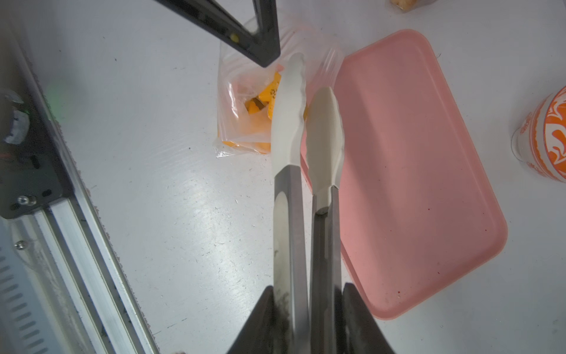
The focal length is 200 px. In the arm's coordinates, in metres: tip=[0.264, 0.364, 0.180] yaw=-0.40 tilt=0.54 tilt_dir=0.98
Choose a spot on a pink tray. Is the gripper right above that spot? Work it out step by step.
Pink tray: pixel (423, 225)
Where the gripper would land: (303, 297)
Offset right in the image: about 0.191 m
Offset up in the image: about 0.010 m
Image right, in the arm's axes = (cos(yaw), sin(yaw)) = (cos(-0.40), sin(-0.40)) = (0.921, -0.389)
Image up, in the arm's axes = (-sin(yaw), cos(yaw)) = (0.389, 0.921)
Move = offset right * image right + offset up * image up = 0.191 * (0.921, -0.389) + 0.010 * (0.389, 0.921) = (0.180, -0.065) m
New position = tip + move = (0.264, 0.364) + (0.180, -0.065) = (0.444, 0.299) m
Distance to move = sqrt(0.180^2 + (-0.065)^2) = 0.191 m
Lined up (within 0.02 m)? 0.191 >= 0.02, so no
